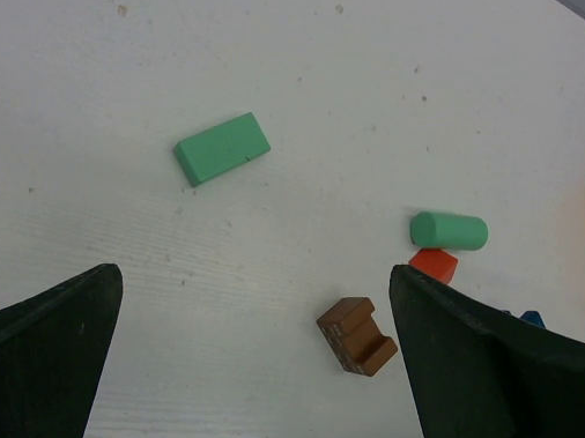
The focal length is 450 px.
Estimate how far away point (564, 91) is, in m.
0.52
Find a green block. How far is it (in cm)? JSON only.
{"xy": [223, 149], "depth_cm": 29.5}
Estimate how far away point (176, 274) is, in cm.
28.2
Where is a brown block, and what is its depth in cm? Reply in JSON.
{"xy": [357, 335], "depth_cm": 30.4}
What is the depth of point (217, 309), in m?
0.29
